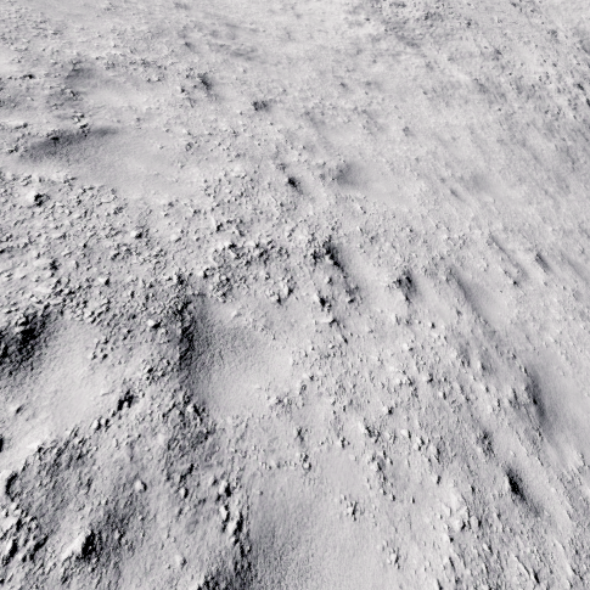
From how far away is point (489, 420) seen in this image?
13.0ft

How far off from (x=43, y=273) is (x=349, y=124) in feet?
23.2

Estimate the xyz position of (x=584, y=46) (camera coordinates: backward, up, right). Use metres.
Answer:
(-28.64, 17.80, 20.63)

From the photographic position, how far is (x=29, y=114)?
387 cm

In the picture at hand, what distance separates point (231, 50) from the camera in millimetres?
8148

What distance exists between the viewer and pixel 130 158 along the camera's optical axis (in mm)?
4120

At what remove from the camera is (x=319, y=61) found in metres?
10.2

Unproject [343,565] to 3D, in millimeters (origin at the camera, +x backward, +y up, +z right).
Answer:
(-2422, -1649, 290)

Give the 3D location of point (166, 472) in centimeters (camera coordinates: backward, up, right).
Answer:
(-229, -105, -77)

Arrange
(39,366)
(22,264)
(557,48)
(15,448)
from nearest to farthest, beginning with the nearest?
(15,448) < (39,366) < (22,264) < (557,48)

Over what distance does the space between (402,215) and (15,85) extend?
5.33 m

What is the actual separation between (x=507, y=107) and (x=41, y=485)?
56.0ft

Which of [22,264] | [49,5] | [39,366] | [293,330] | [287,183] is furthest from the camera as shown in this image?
[49,5]

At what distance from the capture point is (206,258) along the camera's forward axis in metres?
3.63

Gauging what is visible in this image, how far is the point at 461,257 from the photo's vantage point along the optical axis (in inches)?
247

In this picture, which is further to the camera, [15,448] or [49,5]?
[49,5]

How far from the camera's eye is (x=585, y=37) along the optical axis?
30.0m

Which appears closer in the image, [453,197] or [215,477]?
[215,477]

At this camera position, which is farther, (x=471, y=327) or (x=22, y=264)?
(x=471, y=327)

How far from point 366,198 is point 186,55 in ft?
14.1

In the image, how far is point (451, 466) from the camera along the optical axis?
3.34 metres

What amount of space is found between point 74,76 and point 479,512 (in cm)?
640

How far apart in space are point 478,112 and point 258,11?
295 inches
